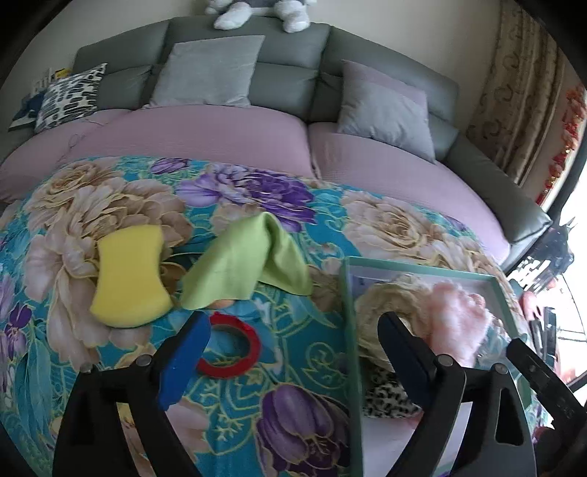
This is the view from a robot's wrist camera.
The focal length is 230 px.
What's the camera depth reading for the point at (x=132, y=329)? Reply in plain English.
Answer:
It's about 0.155 m away.
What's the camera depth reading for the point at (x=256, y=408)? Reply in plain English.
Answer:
It's about 0.144 m away.
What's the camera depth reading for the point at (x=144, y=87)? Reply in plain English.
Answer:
It's about 0.657 m away.
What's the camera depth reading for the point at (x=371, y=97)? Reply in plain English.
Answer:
It's about 0.629 m away.
